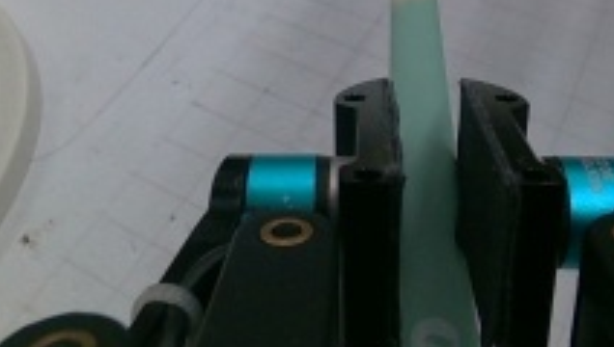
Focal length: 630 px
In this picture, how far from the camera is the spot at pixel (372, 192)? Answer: 3 in
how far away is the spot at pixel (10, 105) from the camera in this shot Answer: 10 in
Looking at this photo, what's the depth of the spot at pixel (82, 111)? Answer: 11 in
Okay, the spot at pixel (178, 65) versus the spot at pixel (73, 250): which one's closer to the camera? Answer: The spot at pixel (73, 250)
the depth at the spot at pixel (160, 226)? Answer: 9 in
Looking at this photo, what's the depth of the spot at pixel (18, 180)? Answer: 10 in
